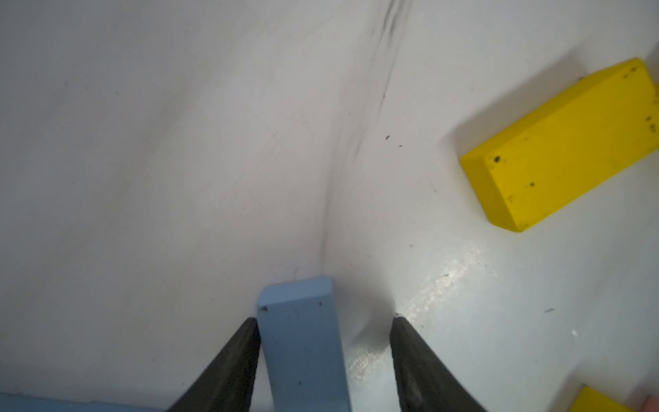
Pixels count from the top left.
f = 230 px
To center on the light blue block at (296, 309), the arm must translate left.
The TCP, moving up or down in the tool frame to center on the light blue block at (296, 309), needs to go 0.020 meters up.
